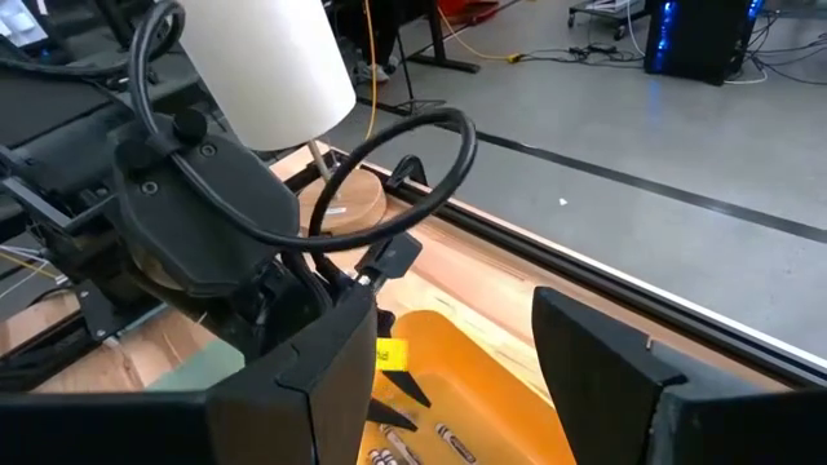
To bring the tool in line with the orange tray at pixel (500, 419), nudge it right.
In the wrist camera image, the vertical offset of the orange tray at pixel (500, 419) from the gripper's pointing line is 8.9 inches down.
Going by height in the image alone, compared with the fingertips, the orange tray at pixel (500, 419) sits lower.
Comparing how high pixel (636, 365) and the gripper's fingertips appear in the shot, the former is lower.
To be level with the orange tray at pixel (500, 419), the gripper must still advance 7.5 inches.
